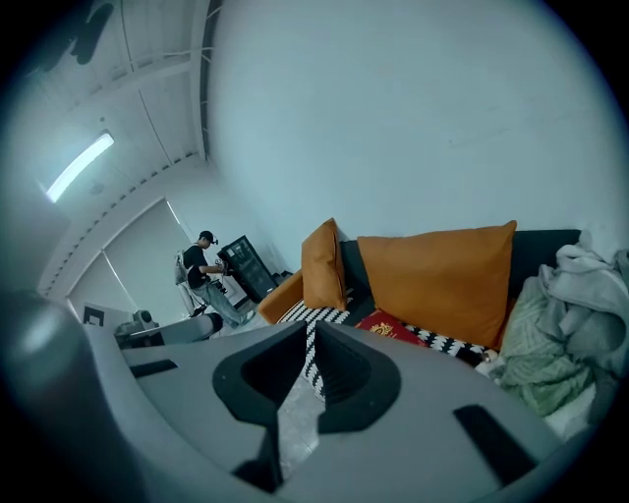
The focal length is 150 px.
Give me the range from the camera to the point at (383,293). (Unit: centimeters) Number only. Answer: 54.6
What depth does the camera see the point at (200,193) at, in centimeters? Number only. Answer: 210.0
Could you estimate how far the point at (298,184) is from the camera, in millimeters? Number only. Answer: 933
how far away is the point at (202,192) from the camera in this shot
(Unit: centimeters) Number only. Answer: 212.4
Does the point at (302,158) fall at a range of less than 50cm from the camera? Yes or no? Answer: no
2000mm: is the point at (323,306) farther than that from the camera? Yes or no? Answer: no
